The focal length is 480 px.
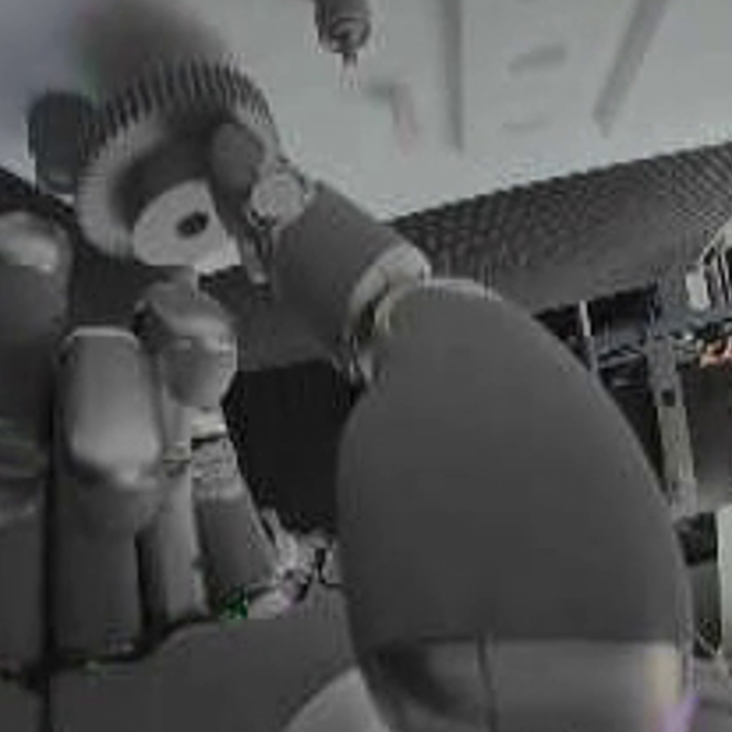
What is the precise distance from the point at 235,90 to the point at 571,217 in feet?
0.883

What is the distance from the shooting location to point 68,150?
4.54 inches

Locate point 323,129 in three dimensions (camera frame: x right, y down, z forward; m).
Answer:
(-0.015, -0.071, 0.169)

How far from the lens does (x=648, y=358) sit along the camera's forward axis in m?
1.149

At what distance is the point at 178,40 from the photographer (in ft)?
0.367

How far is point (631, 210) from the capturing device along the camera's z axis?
0.318 m

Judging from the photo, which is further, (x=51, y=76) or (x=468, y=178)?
(x=468, y=178)

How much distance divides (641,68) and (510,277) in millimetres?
292

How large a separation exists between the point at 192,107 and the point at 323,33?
0.119 ft

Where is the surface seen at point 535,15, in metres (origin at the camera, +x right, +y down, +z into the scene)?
(0.051, -0.079, 0.120)

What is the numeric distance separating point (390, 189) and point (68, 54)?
0.156 m

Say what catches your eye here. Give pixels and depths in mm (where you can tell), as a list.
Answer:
- small toothed gear (182, 178)
- short peg (341, 8): 99 mm

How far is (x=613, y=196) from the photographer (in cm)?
28.6

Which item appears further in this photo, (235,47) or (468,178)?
(468,178)

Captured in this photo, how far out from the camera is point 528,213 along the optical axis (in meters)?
0.297

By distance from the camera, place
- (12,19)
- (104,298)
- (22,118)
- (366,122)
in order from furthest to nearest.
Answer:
(104,298), (366,122), (22,118), (12,19)

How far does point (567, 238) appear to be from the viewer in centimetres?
36.1

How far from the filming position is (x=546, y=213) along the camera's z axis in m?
0.300
